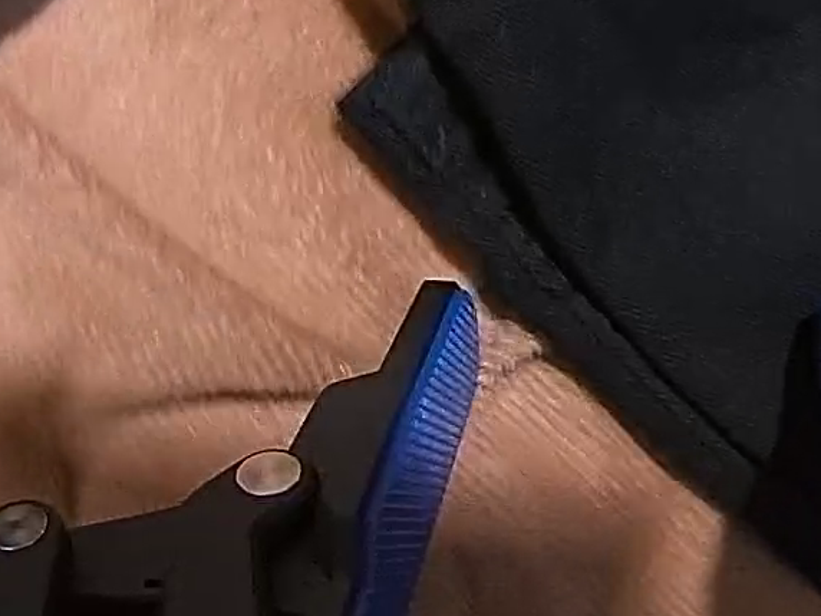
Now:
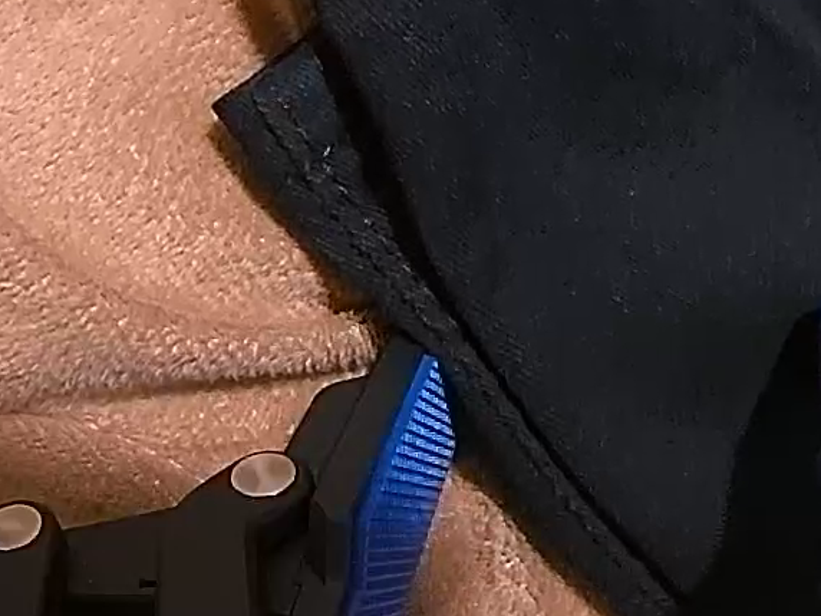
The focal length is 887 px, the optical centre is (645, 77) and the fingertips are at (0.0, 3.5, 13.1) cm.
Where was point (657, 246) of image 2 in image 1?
[750, 187]
